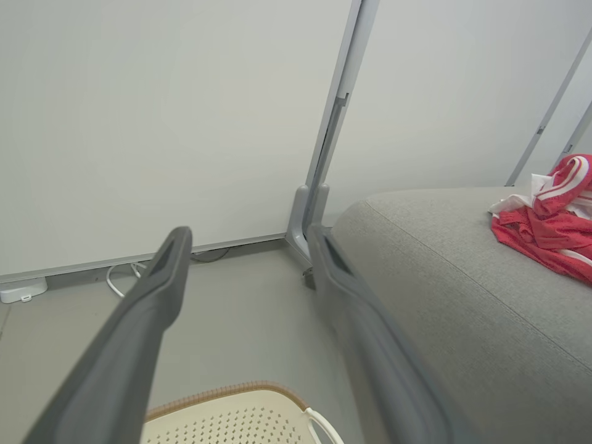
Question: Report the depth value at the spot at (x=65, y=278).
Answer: About 69.0 cm

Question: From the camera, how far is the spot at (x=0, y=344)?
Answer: About 51.2 cm

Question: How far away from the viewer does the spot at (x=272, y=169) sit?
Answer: About 79.5 cm

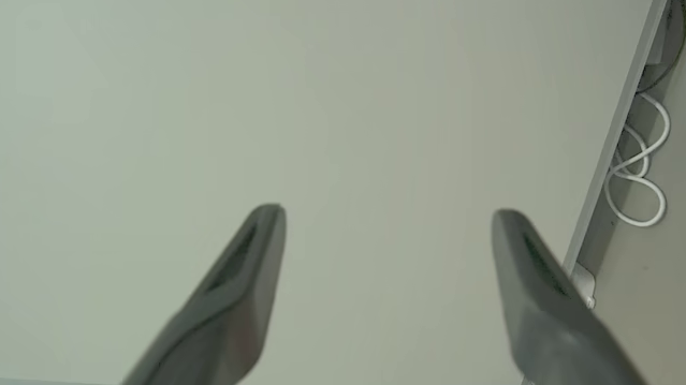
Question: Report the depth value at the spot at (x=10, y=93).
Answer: About 72.4 cm

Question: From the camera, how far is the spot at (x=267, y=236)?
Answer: About 10.1 cm

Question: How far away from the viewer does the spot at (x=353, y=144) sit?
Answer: About 76.1 cm

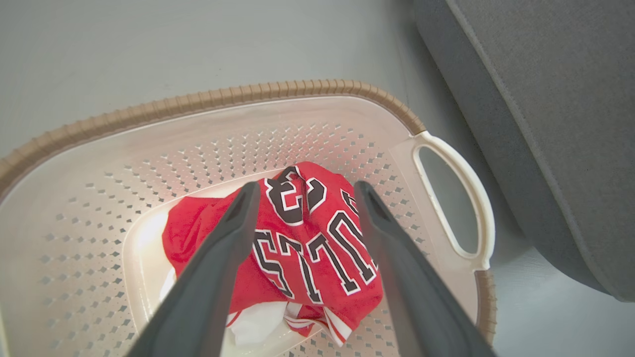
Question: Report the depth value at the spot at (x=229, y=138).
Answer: About 20.1 cm

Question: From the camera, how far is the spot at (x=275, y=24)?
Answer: About 38.7 cm

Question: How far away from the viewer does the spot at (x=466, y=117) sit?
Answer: About 36.4 cm

